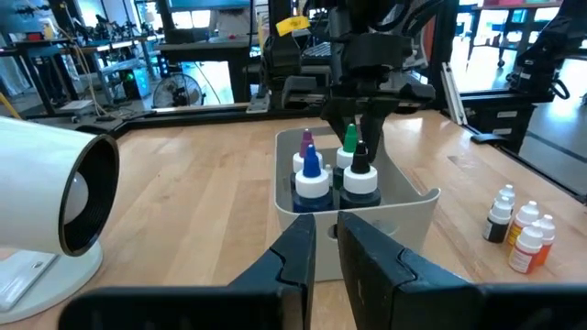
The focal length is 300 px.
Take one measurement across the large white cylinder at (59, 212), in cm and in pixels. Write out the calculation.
Real size ≈ 15.5 cm
Opposite edges: (59, 127), (59, 302)
Size in the image = 302 − 127 = 175 px
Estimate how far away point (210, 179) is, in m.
0.458
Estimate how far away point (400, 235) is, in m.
0.244
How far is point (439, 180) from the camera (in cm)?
41.4
